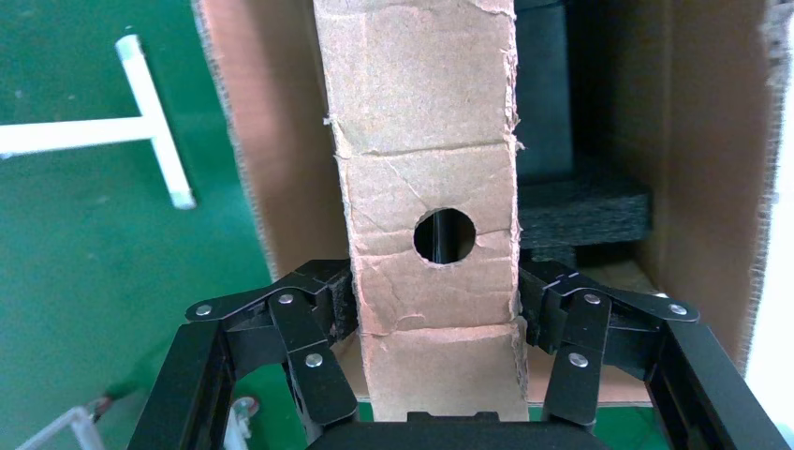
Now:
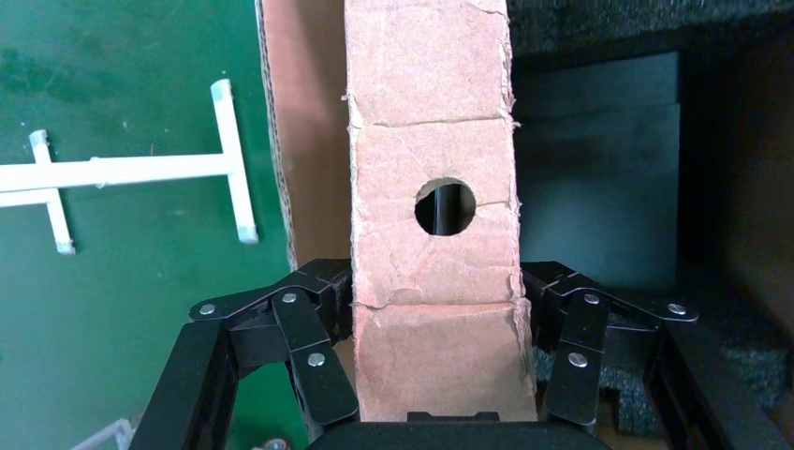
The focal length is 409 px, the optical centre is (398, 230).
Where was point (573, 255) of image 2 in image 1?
hidden
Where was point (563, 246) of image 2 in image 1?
hidden
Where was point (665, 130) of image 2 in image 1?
[552, 30]
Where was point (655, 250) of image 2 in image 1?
[555, 140]
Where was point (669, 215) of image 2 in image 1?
[563, 106]
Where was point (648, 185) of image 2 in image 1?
[543, 81]
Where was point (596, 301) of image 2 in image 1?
on the gripper
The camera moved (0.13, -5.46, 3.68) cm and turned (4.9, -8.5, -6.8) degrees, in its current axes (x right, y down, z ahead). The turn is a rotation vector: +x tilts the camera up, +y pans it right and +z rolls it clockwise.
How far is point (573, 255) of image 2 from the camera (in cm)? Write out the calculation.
Match in image 1: hidden, so can't triangulate
Estimated depth ≈ 40.1 cm
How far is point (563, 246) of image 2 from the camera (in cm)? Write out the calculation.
Match in image 1: hidden, so can't triangulate
Estimated depth ≈ 40.3 cm
